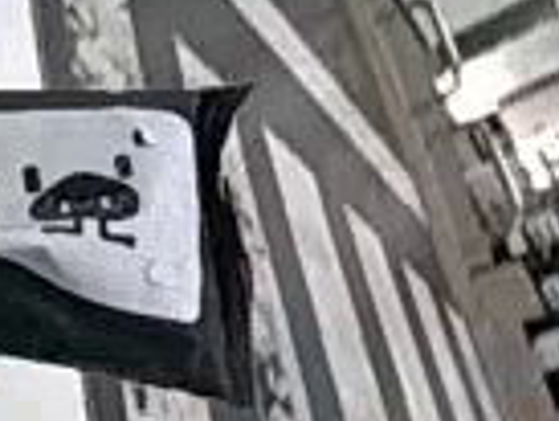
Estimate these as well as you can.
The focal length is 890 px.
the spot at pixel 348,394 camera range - 3.4 m.
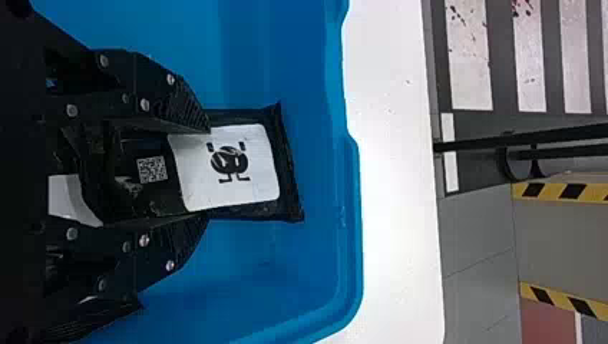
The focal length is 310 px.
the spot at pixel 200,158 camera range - 0.2 m.
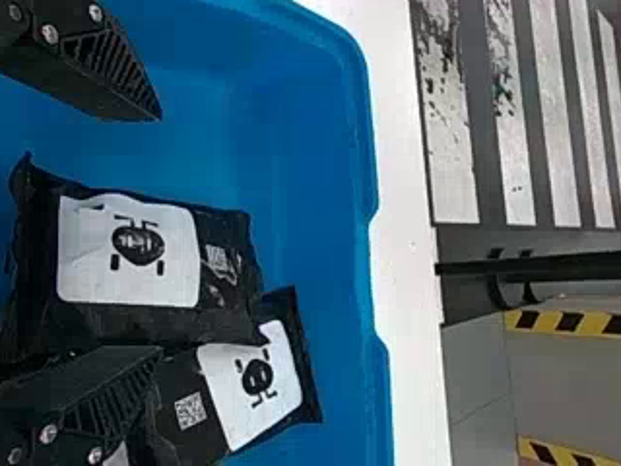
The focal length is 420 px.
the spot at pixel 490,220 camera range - 2.2 m.
